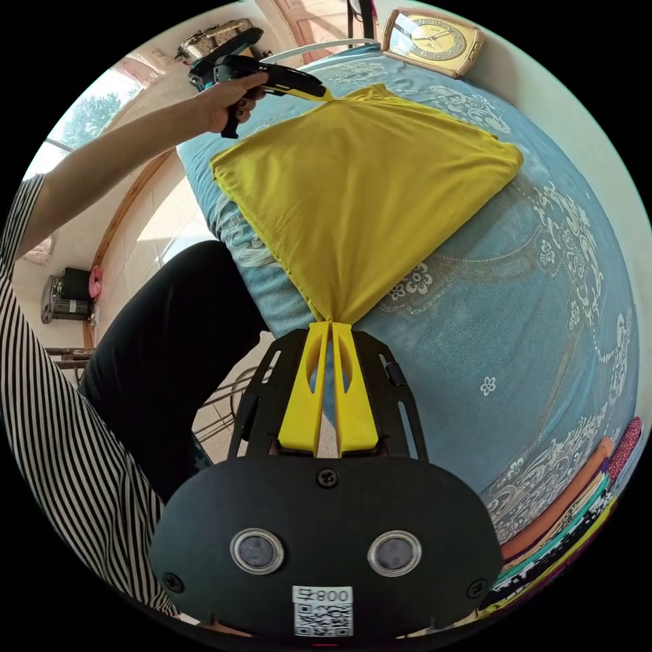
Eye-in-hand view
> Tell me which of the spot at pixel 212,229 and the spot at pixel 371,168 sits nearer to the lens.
spot at pixel 371,168
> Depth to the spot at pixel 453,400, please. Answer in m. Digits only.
0.210
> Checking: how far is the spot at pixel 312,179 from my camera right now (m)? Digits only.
0.220
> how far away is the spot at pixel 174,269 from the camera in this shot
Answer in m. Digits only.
0.235
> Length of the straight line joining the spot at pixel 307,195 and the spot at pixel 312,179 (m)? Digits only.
0.032
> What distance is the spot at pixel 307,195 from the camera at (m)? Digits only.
0.220
